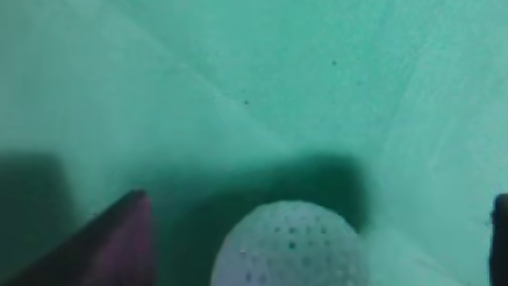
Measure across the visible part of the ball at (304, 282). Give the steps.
True size ≈ 4.2 cm
Endpoints: (210, 282), (369, 282)
Apparent size = 369 − 210 = 159 px
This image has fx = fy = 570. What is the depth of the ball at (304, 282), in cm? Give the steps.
Distance from the camera = focal length × true size ÷ apparent size = 570 × 4.2 ÷ 159 = 15.1 cm
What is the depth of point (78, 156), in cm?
17.7
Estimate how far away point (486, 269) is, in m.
0.169
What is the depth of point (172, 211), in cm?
17.7
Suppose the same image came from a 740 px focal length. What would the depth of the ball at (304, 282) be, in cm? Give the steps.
Distance from the camera = focal length × true size ÷ apparent size = 740 × 4.2 ÷ 159 = 19.5 cm
